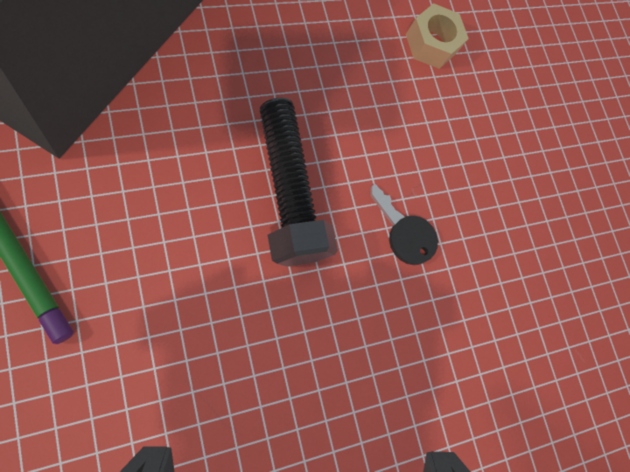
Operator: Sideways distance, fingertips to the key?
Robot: Right 0.047 m.
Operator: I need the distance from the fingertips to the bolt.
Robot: About 0.129 m.
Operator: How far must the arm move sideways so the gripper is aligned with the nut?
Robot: Right 0.072 m.
